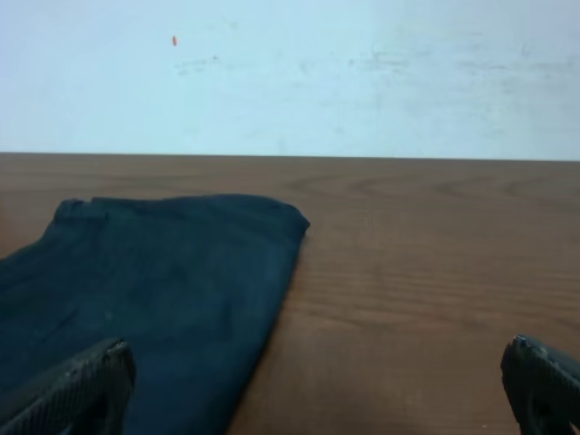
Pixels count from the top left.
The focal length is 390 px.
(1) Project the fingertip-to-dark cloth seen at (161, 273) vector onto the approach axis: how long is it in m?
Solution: About 0.194 m.
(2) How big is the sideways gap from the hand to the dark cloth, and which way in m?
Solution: That's 0.129 m to the left.
